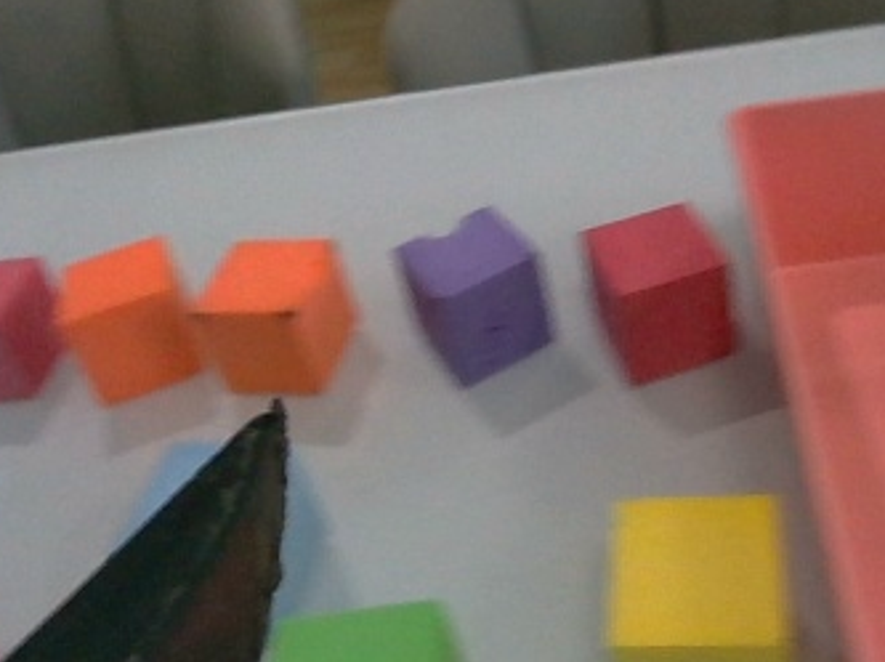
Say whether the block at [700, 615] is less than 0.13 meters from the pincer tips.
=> No
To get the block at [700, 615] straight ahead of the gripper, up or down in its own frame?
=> Down
